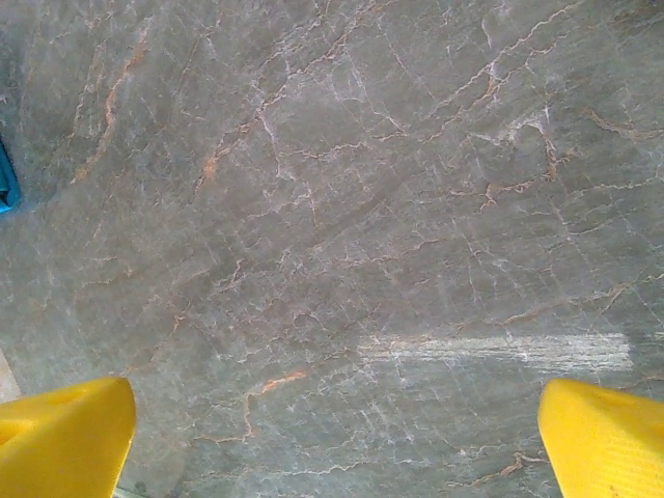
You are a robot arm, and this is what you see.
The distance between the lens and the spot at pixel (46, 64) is 34.8 centimeters.
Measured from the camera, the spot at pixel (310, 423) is 32.2 centimeters away.
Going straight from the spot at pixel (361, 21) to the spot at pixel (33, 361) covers 62.1 centimeters.
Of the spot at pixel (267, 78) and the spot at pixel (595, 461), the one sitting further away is the spot at pixel (267, 78).
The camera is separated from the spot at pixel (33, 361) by 55.8 centimeters.
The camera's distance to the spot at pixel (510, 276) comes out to 21.3 centimeters.
